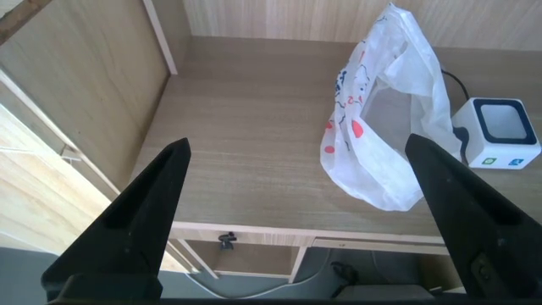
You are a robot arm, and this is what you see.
What's the range from the camera to the spot at <16, 91> (m)?
=> 0.284 m.
Range to the spot at <188, 255> (m)?
=> 0.850 m.
Of the spot at <65, 124> and the spot at <321, 149>, which has the smaller depth?
=> The spot at <65, 124>.
